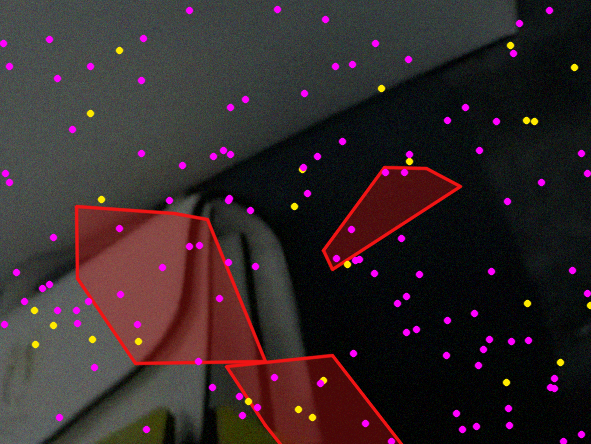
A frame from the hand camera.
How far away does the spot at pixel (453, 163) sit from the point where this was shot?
15.2 cm
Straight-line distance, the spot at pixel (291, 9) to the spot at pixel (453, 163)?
7.7 cm
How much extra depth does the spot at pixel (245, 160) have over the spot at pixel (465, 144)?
5.6 cm
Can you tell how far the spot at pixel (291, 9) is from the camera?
14.3 cm
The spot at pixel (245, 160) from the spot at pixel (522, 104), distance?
12.6 cm
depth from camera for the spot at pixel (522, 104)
14.4 cm
